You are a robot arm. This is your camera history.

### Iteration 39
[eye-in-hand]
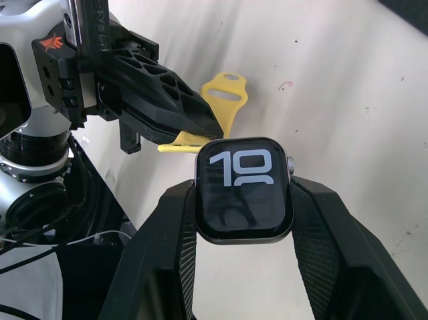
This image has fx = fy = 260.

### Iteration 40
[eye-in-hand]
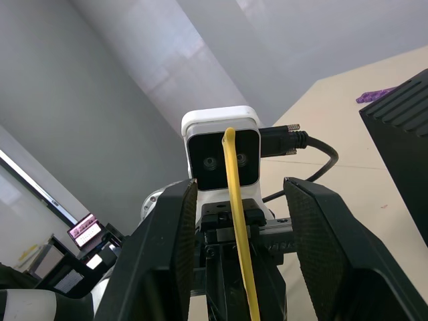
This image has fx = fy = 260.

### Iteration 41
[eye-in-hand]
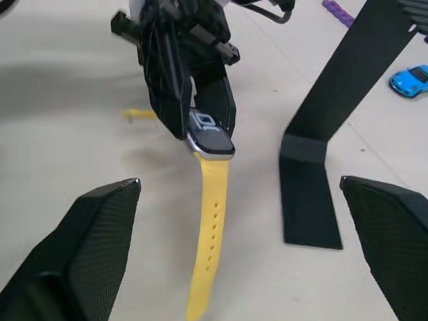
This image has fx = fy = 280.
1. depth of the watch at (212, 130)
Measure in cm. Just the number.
16.6
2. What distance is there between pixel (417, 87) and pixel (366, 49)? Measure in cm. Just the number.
28.0
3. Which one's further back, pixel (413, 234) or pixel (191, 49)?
pixel (191, 49)
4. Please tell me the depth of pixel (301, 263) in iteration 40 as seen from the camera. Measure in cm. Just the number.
8.8
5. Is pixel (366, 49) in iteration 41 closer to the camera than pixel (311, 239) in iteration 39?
No
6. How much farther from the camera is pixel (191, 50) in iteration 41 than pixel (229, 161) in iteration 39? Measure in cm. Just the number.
9.6
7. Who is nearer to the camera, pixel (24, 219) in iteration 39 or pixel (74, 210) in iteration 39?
pixel (24, 219) in iteration 39
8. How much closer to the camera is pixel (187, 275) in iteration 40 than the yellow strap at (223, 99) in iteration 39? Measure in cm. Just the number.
9.5
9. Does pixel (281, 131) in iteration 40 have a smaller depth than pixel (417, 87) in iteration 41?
Yes
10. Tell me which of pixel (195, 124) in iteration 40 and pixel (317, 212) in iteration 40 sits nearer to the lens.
pixel (317, 212) in iteration 40
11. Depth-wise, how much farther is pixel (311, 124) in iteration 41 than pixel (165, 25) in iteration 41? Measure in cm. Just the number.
12.2
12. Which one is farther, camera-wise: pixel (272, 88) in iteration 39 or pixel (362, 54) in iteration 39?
pixel (272, 88) in iteration 39
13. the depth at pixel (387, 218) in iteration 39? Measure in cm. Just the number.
12.5
